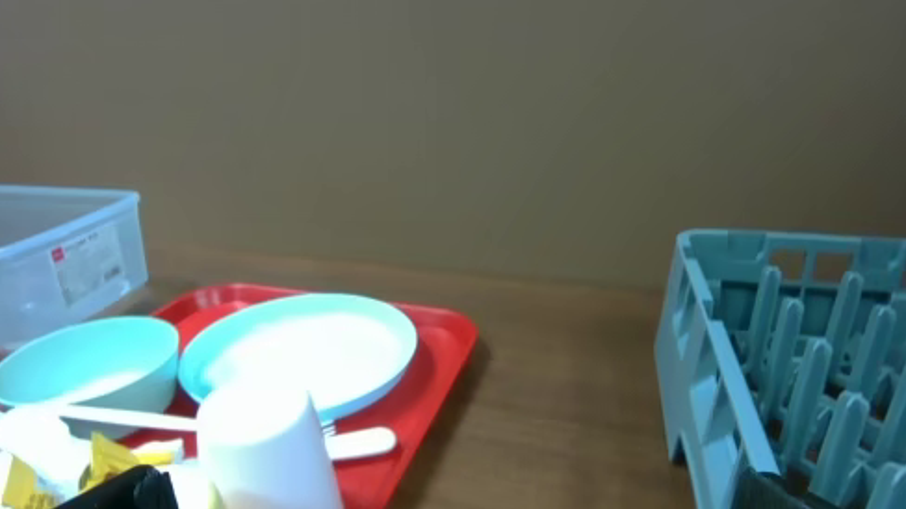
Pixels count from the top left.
Prompt: The white cup at column 260, row 437 would end up on which side, right or left, if the picture were turned through 360°?
Response: left

Prompt: Viewed in portrait after a clockwise quarter-turn, does the white cup at column 260, row 437 lie toward the bottom or top?
Response: top

